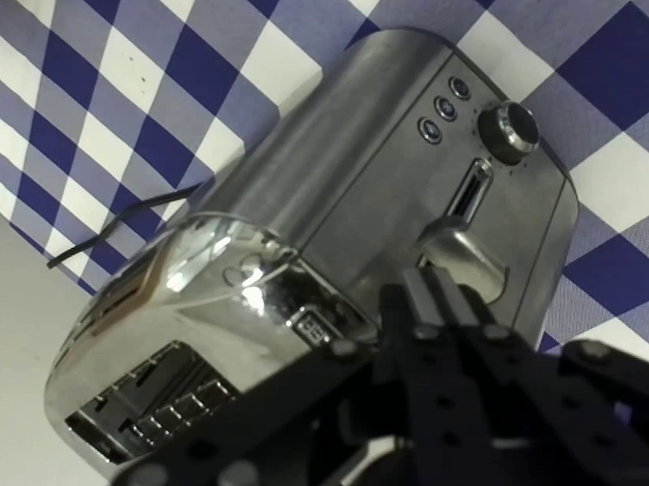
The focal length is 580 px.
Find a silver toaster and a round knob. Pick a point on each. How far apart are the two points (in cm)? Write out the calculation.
Silver toaster: pixel (356, 171), depth ≈ 21.3 cm
Round knob: pixel (509, 132), depth ≈ 25.7 cm
Offset in the image plane ≈ 7.5 cm
Depth offset = 25.7 − 21.3 = 4.4 cm
Distance = √(offset in the image plane² + depth offset²) = √(7.5² + 4.4²) = 8.7 cm
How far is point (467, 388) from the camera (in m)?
0.103
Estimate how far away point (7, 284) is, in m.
0.837
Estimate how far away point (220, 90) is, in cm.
37.9
